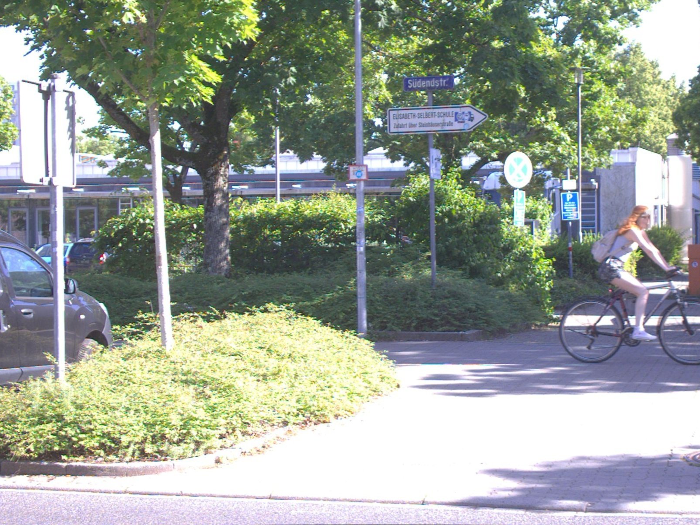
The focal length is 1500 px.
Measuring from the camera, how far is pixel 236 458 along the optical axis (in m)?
10.8

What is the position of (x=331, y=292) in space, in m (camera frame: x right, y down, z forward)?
(-0.24, 0.39, 19.94)

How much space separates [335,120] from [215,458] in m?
26.7

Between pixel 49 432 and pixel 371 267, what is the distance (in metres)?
8.86

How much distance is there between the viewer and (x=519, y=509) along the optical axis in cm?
918

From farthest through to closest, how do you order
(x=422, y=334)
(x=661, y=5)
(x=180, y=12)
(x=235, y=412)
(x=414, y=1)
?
(x=661, y=5) > (x=414, y=1) > (x=422, y=334) > (x=180, y=12) > (x=235, y=412)

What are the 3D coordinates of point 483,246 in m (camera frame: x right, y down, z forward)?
(2.00, -0.24, 22.41)

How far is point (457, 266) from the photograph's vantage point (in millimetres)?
22325

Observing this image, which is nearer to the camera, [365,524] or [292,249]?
[365,524]

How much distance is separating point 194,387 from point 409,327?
796cm

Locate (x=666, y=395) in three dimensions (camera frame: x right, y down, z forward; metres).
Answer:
(2.96, 1.23, 13.96)

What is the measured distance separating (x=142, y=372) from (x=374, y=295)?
7.82 meters

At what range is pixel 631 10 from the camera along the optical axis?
3653cm

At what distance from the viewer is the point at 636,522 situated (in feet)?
29.0

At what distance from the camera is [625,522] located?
890cm

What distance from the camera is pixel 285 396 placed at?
39.3ft

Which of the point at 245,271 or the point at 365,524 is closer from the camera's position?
the point at 365,524

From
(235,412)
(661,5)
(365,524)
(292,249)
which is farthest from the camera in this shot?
(661,5)

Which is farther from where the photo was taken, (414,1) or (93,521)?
(414,1)

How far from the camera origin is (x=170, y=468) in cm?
1038

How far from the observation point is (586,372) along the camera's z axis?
51.3ft

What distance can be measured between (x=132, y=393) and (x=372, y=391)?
2.85 metres

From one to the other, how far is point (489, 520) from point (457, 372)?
6.92 m
